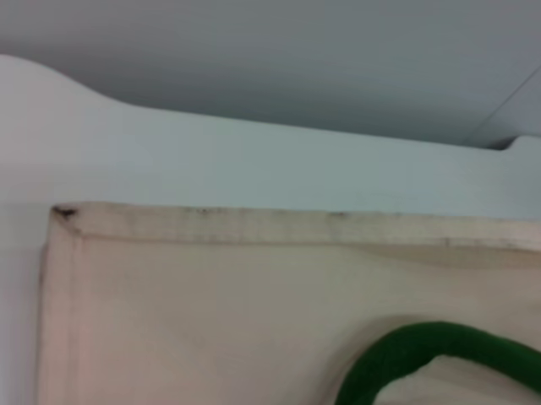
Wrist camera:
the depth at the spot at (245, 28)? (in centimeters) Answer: roughly 38.9 centimeters
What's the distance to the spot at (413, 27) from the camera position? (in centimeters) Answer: roughly 40.5 centimeters
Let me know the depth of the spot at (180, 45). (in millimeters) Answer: roughly 396 millimeters
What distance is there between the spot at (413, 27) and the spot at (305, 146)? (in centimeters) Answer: roughly 12.4 centimeters
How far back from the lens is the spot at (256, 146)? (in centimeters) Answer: roughly 40.2 centimeters
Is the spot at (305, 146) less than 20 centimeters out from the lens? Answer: no
